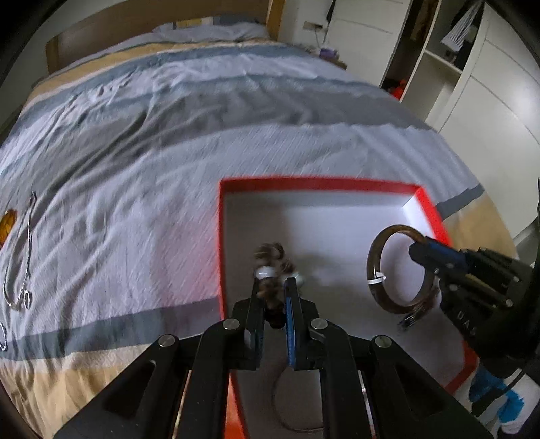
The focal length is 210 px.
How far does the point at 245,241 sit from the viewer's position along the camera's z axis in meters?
0.161

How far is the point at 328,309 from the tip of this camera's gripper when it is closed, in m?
0.048

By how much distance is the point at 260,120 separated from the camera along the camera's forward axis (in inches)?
10.02

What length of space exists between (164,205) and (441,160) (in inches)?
18.11

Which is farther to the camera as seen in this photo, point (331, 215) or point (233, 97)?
point (233, 97)

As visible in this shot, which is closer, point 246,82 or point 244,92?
point 244,92

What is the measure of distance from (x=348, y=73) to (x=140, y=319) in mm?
842

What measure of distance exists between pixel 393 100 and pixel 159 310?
693 mm

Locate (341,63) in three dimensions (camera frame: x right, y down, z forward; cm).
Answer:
(53.6, -132.6, 120.3)

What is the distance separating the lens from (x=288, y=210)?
0.180 m

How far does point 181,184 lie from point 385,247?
0.206m

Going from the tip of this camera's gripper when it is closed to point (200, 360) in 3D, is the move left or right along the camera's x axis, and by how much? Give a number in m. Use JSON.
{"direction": "left", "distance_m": 0.023}

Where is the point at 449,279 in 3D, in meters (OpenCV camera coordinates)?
(0.122, 0.034, 0.104)

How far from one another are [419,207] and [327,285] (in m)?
0.138

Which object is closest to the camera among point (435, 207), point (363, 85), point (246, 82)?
point (435, 207)

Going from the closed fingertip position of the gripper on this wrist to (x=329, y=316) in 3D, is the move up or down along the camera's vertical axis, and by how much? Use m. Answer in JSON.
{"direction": "down", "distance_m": 0.028}

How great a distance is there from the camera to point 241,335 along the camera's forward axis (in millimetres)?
72

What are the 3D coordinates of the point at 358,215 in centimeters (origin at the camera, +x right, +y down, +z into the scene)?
(8.2, -1.5, 19.2)

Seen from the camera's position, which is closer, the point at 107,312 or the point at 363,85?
the point at 107,312

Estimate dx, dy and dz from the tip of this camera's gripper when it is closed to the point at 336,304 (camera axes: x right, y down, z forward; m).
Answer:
(0.047, 0.021, 0.015)

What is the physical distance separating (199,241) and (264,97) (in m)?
0.280

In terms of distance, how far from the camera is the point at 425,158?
28.1 cm

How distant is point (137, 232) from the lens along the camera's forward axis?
151mm

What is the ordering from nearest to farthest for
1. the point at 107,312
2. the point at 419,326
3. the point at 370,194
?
the point at 107,312 → the point at 419,326 → the point at 370,194

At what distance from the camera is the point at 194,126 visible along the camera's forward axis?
235 millimetres

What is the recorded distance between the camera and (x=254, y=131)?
0.236 meters

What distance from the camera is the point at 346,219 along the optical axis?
0.187m
